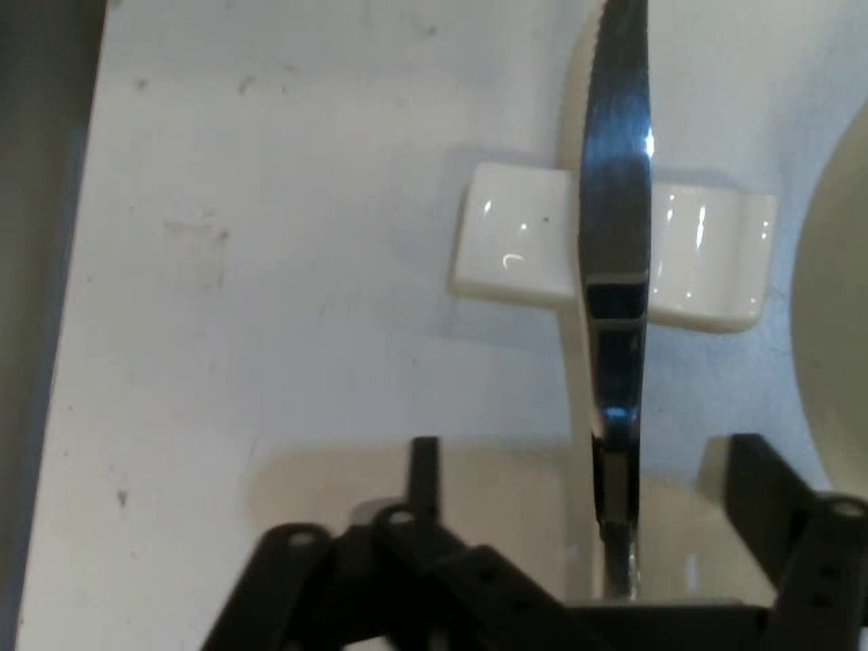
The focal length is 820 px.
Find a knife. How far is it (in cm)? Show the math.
Pixel: (619, 259)
Endpoints: (583, 300), (647, 300)
Span in the image = 647 - 583 = 64 px
Real span ≈ 1.4 cm
Distance = focal length * real span / span in the image = 820 * 1.4 / 64 = 17.9 cm
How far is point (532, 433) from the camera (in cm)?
21.0
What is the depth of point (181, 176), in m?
0.233
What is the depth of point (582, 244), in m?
0.183
